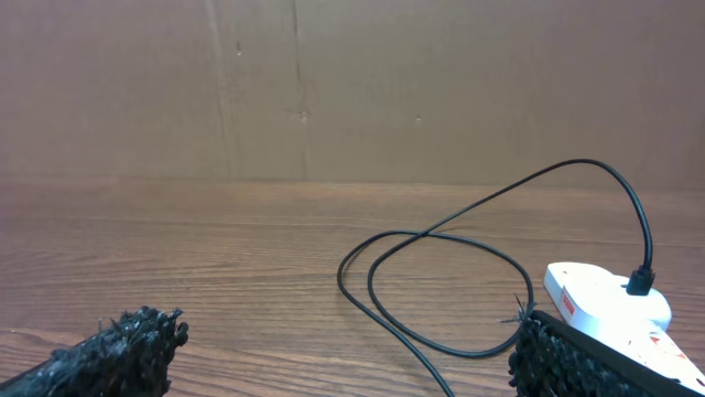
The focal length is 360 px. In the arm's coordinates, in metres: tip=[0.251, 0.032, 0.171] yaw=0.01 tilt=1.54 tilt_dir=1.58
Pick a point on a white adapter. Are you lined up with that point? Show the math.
White adapter: at (625, 319)
Spot straight below the gripper: below the picture
Offset right in the picture ≈ 0.203 m
Offset up in the picture ≈ 0.129 m
Picture right, in the arm's axes = (cos(yaw), sin(yaw)) = (cos(0.01), sin(0.01)) = (1.000, 0.010)
Picture up, in the arm's axes = (-sin(yaw), cos(yaw)) = (-0.010, 1.000)
Move = offset right * picture right + offset up * picture up = 0.203 * (1.000, 0.010) + 0.129 * (-0.010, 1.000) = (0.202, 0.131) m
Target = tip + move = (0.251, 0.032) + (0.202, 0.131) = (0.453, 0.163) m
Length of the move = sqrt(0.202^2 + 0.131^2) = 0.241 m
Lined up (within 0.02 m)? 0.241 >= 0.02, so no
